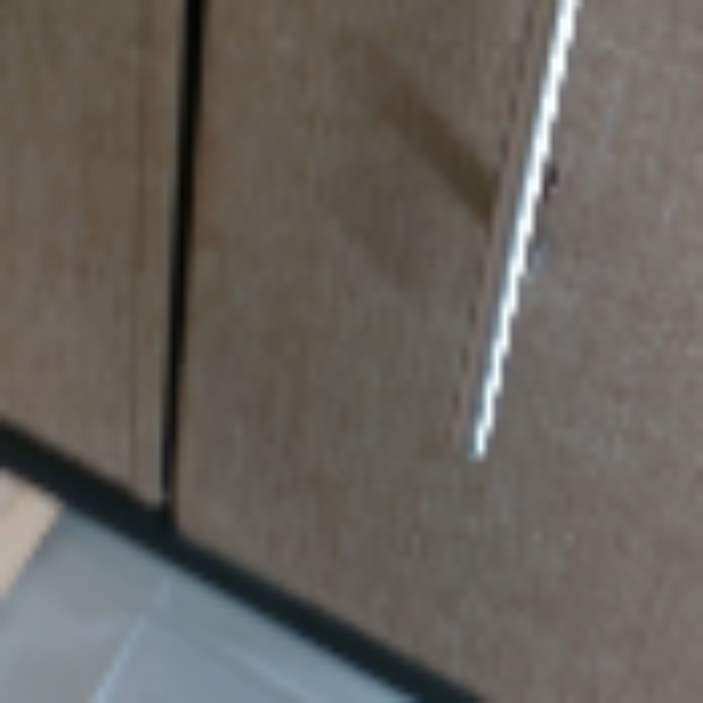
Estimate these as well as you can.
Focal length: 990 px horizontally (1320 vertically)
(1) Could you check if the surface at (x=666, y=561) is closer to the camera than 410 millimeters? Format: JSON
Solution: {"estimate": true}
(2) distance from camera to the surface at (x=521, y=197) in millimeters? Format: JSON
Solution: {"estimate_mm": 250}
(3) So how far away from us is the surface at (x=101, y=189) in this picture in millimeters? Format: JSON
Solution: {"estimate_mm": 333}
(4) Is the surface at (x=496, y=513) or the surface at (x=254, y=561) the nearer one? Format: JSON
Solution: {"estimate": "surface at (x=496, y=513)"}
